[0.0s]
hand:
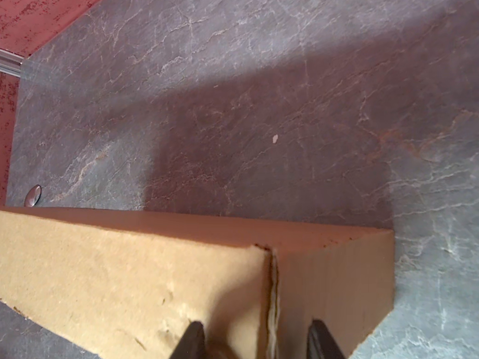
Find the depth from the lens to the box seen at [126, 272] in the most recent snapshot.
13.0 cm

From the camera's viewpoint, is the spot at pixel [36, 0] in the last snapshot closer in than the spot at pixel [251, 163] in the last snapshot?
No

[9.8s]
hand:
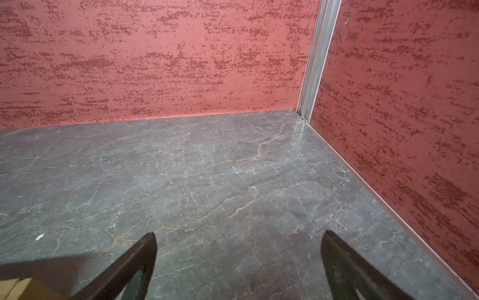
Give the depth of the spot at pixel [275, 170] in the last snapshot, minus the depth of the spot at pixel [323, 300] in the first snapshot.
17.9 cm

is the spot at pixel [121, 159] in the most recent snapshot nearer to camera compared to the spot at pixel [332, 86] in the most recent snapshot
Yes

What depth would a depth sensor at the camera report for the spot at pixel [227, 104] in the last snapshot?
48.0 cm

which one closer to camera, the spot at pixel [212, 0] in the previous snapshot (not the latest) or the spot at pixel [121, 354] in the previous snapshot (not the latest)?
The spot at pixel [121, 354] in the previous snapshot (not the latest)

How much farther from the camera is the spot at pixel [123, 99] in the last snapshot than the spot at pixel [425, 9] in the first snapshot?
21.2 cm

